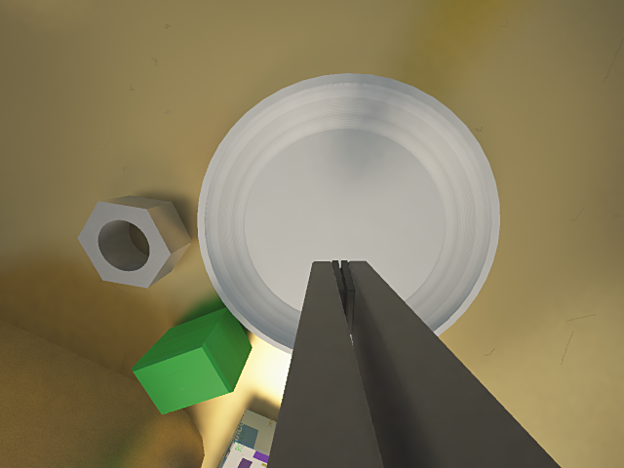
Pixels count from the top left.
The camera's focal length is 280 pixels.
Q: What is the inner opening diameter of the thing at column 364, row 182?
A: 0.13 m
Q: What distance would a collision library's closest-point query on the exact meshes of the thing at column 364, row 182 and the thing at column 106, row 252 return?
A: 0.01 m
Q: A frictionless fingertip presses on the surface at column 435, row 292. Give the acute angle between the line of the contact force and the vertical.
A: 26°
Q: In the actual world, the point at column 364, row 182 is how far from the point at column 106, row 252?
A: 0.13 m
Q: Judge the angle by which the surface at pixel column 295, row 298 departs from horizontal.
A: 0°
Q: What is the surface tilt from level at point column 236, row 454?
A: 0°
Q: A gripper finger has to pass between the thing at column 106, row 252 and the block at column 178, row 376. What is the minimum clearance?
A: 0.03 m
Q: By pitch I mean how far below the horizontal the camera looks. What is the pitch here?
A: 74°
